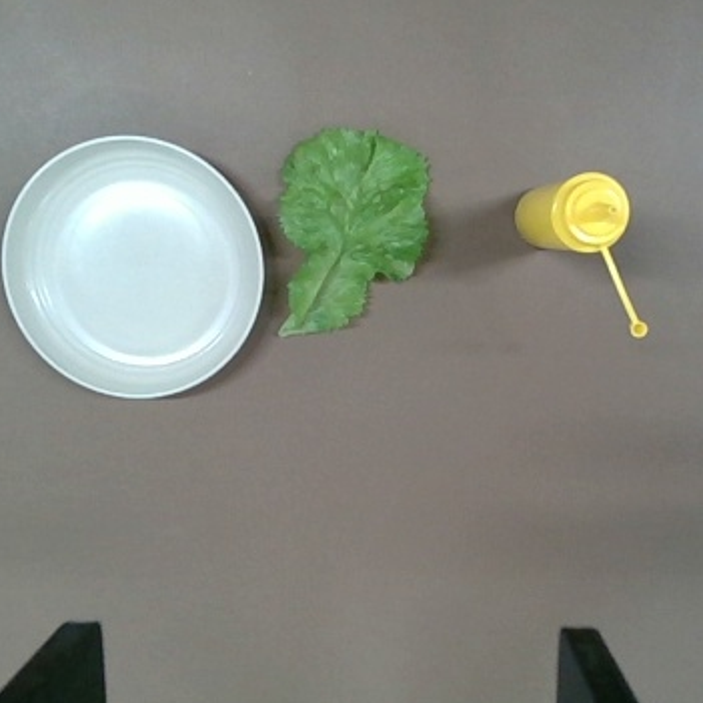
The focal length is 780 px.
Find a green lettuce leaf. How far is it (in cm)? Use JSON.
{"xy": [351, 205], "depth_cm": 58.2}
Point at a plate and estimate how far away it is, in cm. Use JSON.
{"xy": [133, 255], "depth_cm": 60.5}
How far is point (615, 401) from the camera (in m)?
0.629
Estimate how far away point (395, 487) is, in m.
0.642
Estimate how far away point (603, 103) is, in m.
0.589
